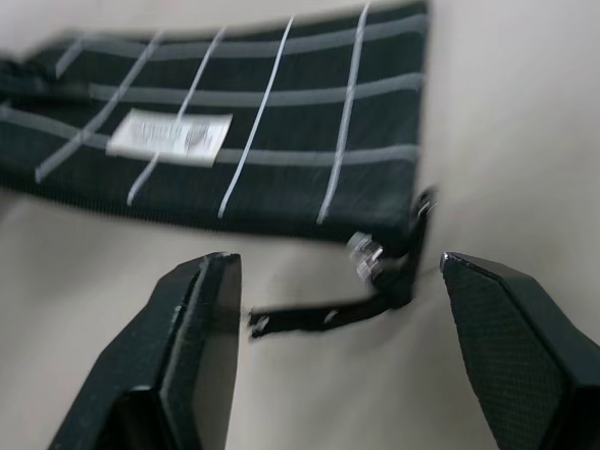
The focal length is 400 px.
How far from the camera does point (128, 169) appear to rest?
172 mm

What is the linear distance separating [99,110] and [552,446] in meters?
0.215

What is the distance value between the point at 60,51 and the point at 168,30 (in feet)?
0.213

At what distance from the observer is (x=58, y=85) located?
207 mm

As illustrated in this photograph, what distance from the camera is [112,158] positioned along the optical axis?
17.7 centimetres

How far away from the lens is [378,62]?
17.2 centimetres

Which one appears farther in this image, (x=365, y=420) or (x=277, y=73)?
(x=277, y=73)

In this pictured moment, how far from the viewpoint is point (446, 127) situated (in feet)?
0.499

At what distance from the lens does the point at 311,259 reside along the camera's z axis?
0.139 meters

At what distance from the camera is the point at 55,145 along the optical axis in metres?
0.186

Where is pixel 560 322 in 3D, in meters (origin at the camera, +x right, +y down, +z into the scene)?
(0.042, 0.016, 0.065)

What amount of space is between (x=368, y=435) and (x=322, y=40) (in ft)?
0.547

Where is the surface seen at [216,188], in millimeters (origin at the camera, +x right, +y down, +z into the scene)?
(-32, -14, 157)

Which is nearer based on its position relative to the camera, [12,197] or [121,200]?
[121,200]

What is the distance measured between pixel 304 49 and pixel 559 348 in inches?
6.66

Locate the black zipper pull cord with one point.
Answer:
(327, 311)

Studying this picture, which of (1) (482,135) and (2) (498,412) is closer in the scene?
(2) (498,412)

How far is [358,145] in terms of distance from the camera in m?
0.149
